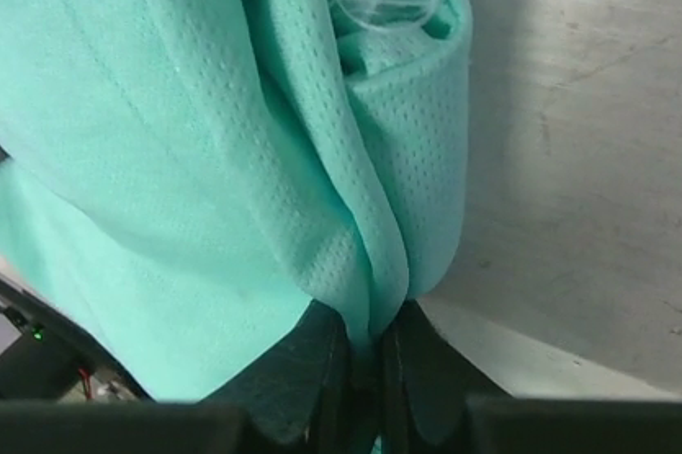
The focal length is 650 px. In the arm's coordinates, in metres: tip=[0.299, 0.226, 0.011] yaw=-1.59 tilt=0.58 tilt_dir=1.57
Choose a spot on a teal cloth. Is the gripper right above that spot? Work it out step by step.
Teal cloth: at (213, 67)
Going straight down, the gripper lands at: (383, 273)
Gap right in the picture ≈ -0.015 m
Gap up in the picture ≈ 0.068 m
Picture right, in the arm's axes = (cos(yaw), sin(yaw)) = (cos(-1.59), sin(-1.59)) = (-0.019, -1.000)
Picture up, in the arm's axes = (-sin(yaw), cos(yaw)) = (1.000, -0.019)
Move = gap right × picture right + gap up × picture up = -0.015 × (-0.019, -1.000) + 0.068 × (1.000, -0.019) = (0.068, 0.014) m
Goal = tip + move = (0.299, 0.226) + (0.068, 0.014) = (0.367, 0.240) m
Length of the move = √(0.068² + 0.014²) = 0.069 m
Lined up (within 0.02 m)? 0.069 ≥ 0.02, so no
